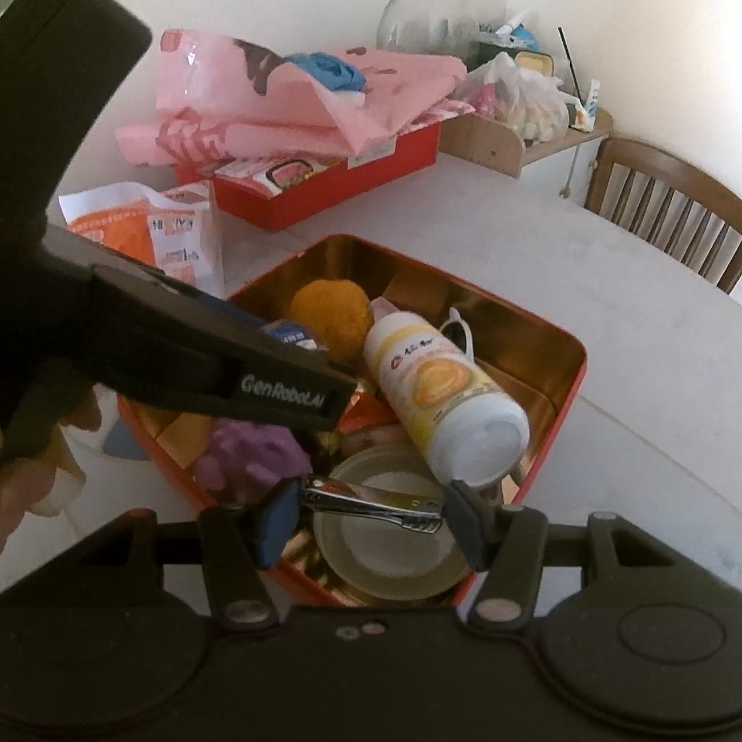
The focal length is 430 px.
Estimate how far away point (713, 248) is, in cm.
73.2
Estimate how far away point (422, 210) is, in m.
0.425
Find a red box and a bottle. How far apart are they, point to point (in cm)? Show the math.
Red box: at (337, 184), depth ~ 40.6 cm
Bottle: at (467, 428), depth ~ 15.9 cm
Difference across the image ~ 24.2 cm
Depth difference = 40.6 - 15.9 = 24.7 cm
Straight-line distance = sqrt(difference across the image**2 + depth difference**2) = sqrt(24.2**2 + 24.7**2) = 34.6 cm
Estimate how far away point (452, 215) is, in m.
0.420
